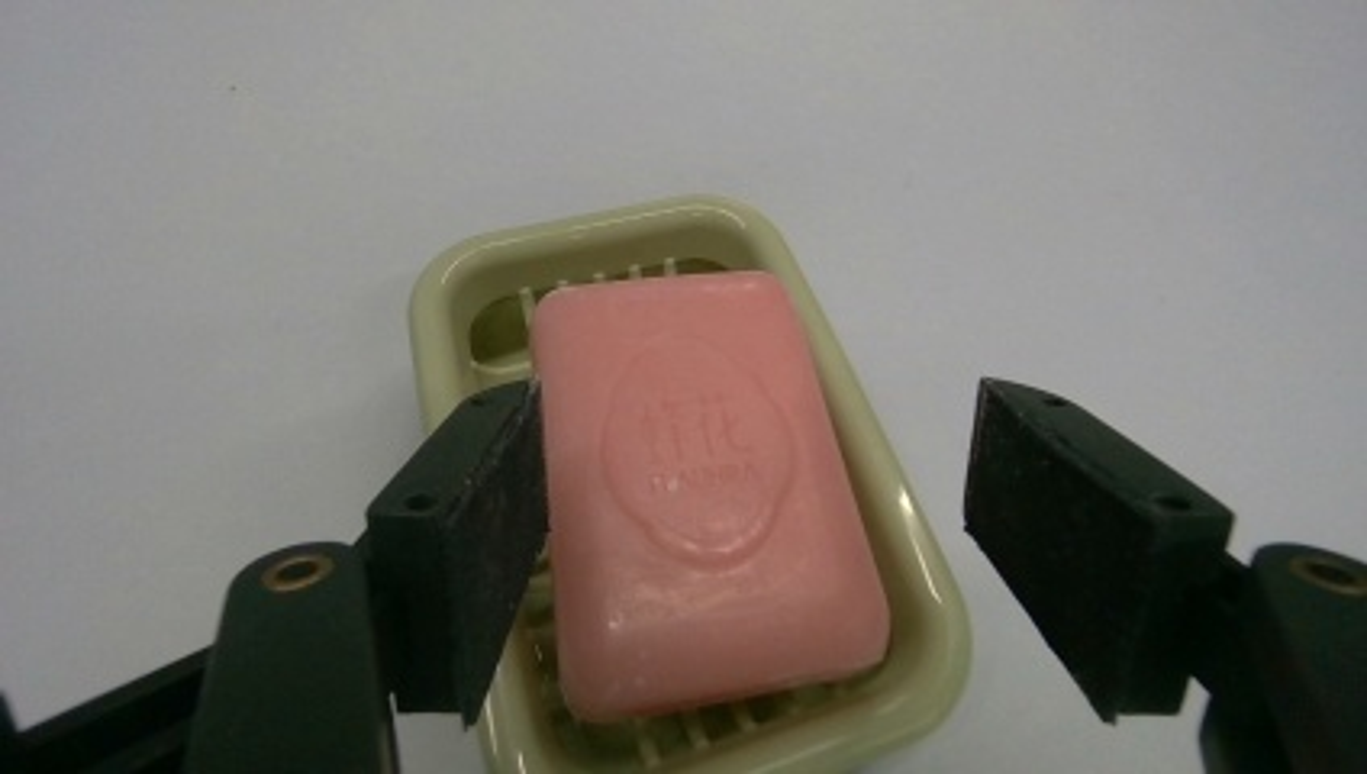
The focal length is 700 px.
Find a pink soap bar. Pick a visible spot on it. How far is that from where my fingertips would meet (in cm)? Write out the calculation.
Where the fingertips would meet: pixel (743, 433), depth ≈ 11.4 cm
Pink soap bar: pixel (720, 588), depth ≈ 11.0 cm
Forward = object depth - fingertip depth = 11.0 - 11.4 = -0.4 cm
Right of the fingertips ≈ -0.4 cm
Down from the fingertips ≈ 2.4 cm
Total distance = sqrt(forward^2 + right^2 + down^2) = sqrt((-0.4)^2 + (-0.4)^2 + 2.4^2) = 2.5 cm
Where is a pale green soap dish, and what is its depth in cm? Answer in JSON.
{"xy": [817, 727], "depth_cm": 11.3}
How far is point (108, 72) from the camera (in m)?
0.218
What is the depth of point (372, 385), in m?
0.171
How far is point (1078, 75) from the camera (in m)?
0.251
